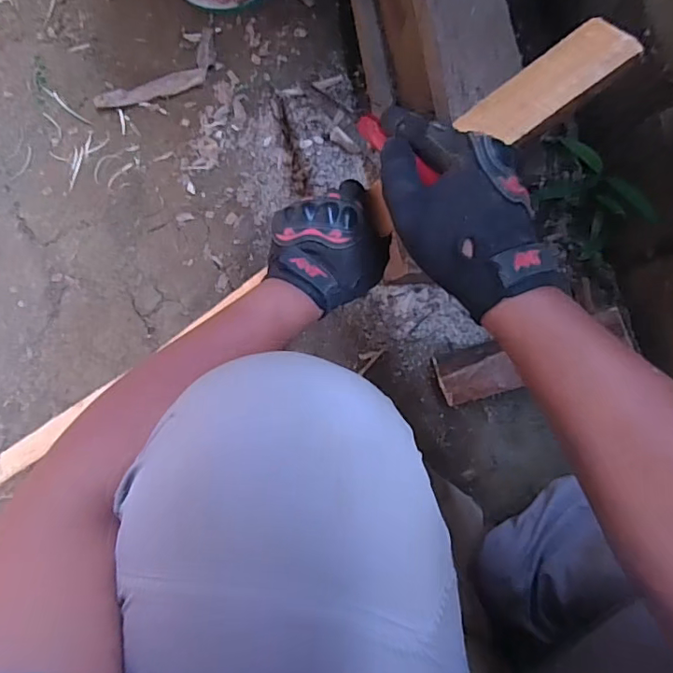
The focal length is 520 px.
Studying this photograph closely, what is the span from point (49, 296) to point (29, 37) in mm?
404

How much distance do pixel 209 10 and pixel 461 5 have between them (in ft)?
1.358

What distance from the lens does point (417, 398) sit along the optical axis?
72.9 cm

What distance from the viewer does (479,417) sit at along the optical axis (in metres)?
0.728

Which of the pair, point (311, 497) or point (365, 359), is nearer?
point (311, 497)

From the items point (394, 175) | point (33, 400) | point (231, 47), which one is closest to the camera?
point (394, 175)

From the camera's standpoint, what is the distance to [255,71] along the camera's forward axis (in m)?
0.793

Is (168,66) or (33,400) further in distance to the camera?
(168,66)

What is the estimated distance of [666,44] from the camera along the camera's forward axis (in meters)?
0.593

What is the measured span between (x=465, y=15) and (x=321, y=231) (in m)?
0.321

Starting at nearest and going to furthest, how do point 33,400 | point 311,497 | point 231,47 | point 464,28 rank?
point 311,497 < point 464,28 < point 33,400 < point 231,47

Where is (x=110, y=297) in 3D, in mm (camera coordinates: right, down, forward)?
(-325, -56, 736)

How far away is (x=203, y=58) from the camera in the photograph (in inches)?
31.20

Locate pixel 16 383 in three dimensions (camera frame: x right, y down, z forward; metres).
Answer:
(-0.452, 0.065, 0.718)

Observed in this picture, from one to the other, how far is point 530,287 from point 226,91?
0.635 m

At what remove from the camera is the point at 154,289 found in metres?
0.744

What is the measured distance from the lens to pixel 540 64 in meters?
0.506

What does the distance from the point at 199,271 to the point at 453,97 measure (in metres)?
0.409

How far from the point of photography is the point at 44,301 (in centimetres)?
73.8

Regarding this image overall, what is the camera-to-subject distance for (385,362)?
736 mm

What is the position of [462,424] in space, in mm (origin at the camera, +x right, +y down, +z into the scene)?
(174, 122, 733)

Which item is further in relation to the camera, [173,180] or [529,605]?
[173,180]

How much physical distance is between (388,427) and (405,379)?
0.494m
